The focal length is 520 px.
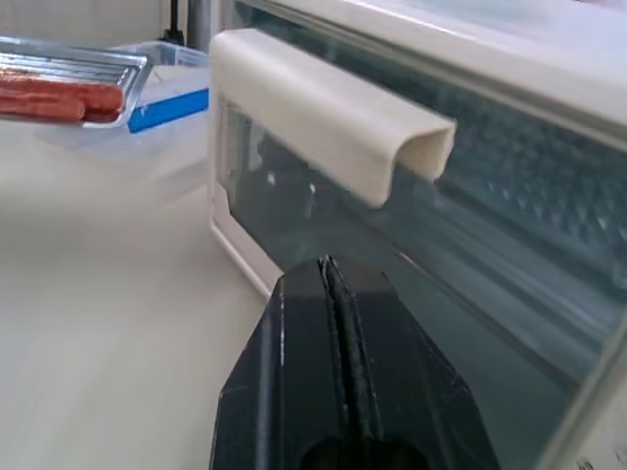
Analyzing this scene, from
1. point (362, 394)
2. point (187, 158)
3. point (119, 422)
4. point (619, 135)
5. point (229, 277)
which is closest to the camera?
point (362, 394)

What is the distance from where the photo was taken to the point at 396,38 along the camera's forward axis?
0.200 meters

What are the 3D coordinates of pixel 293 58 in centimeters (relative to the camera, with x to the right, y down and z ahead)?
(-0.9, -7.4, 21.4)

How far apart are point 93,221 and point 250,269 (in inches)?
6.40

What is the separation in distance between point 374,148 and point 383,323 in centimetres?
9.8

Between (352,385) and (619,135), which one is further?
(619,135)

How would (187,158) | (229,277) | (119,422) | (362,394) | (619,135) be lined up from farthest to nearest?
(187,158) → (229,277) → (119,422) → (619,135) → (362,394)

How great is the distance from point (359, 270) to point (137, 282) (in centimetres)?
29.8

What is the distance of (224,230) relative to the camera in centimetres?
34.1

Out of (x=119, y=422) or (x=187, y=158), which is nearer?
(x=119, y=422)

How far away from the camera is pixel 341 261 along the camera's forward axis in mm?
83

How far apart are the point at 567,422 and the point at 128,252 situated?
1.000ft

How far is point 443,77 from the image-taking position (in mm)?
192

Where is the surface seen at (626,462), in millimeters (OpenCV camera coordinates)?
(94, 68, 155)

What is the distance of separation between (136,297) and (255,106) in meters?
0.178

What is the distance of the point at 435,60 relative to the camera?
0.191 metres

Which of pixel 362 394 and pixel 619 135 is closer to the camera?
pixel 362 394

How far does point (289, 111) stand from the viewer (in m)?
0.197

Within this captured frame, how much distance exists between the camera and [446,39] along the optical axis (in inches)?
7.11

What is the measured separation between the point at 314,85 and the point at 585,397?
14.1cm

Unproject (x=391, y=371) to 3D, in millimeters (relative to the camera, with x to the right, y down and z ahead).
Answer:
(10, 17, 64)

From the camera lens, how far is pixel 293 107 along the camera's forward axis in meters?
0.194

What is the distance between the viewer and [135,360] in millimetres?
285
